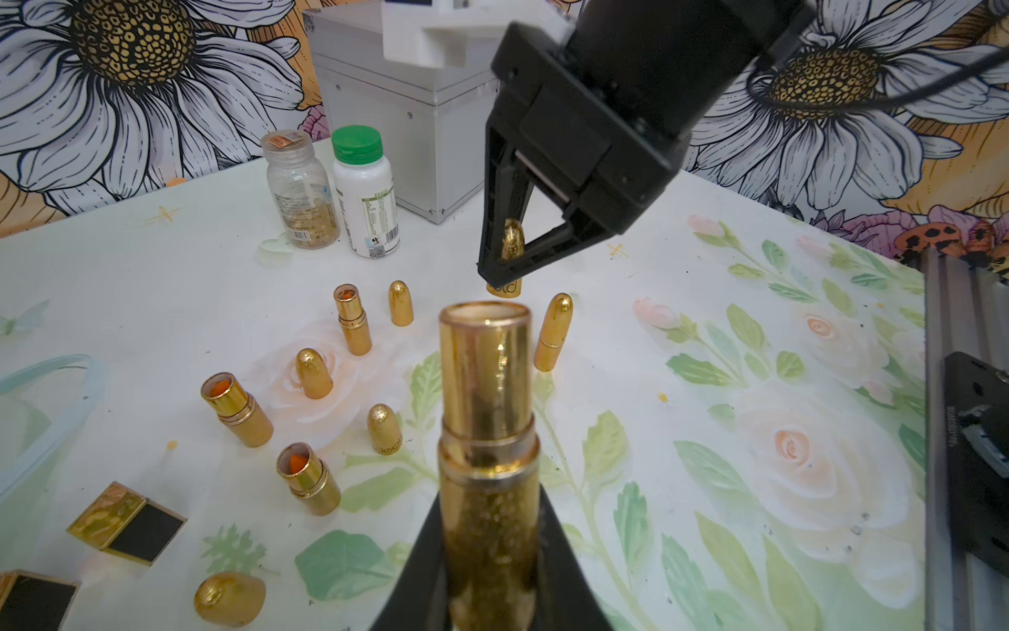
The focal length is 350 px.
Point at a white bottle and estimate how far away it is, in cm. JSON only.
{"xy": [362, 172], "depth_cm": 30.4}
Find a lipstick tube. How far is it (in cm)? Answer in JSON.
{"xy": [481, 572], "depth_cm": 6.3}
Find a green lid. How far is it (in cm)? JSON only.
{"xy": [355, 139], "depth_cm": 29.7}
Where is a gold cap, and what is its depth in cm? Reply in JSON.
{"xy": [313, 373], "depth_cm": 24.8}
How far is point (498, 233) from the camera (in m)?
0.174
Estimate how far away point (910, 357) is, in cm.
34.1
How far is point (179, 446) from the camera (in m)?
0.233
